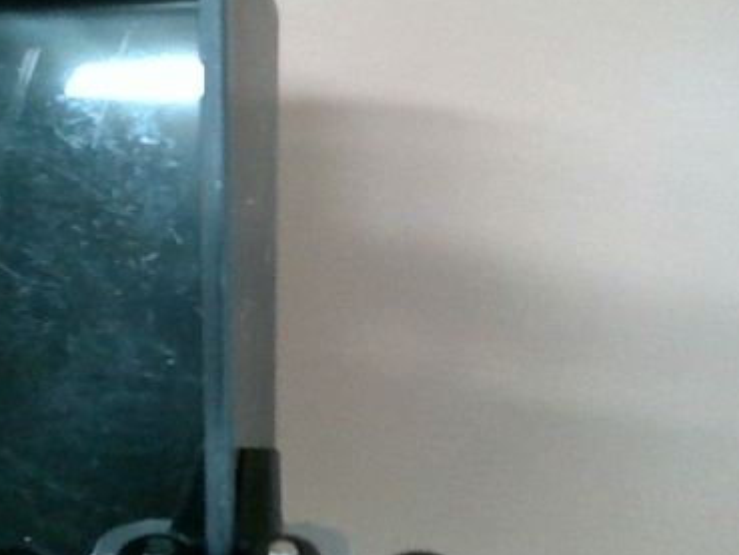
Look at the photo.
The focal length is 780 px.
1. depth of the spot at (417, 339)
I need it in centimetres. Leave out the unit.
36
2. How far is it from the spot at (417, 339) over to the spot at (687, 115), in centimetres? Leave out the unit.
15
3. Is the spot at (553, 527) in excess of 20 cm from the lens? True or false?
True
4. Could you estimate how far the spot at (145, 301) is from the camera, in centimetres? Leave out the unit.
21
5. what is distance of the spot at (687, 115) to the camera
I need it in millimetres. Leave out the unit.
349
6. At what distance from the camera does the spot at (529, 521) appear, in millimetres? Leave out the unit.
382
